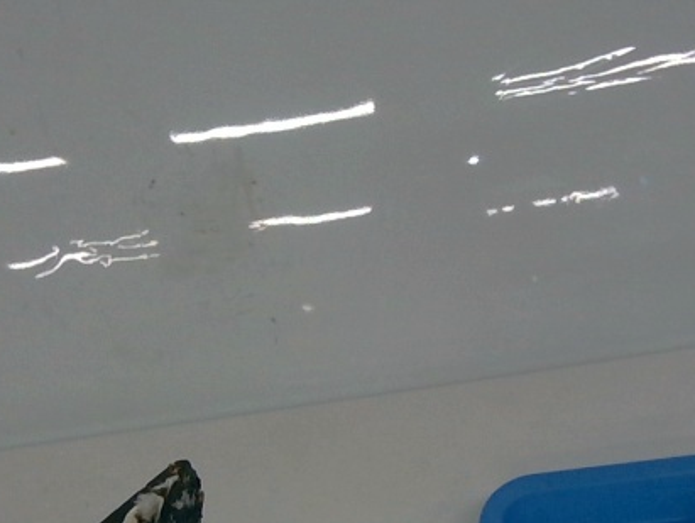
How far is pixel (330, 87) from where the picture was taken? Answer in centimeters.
51.1 centimeters
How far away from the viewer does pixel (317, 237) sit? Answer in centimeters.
53.2 centimeters
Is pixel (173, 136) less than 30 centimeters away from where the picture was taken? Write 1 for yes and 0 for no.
0
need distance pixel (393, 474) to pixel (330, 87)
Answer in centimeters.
28.1 centimeters
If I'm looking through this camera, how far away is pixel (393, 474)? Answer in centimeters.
45.4 centimeters
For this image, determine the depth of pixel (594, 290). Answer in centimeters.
51.3 centimeters
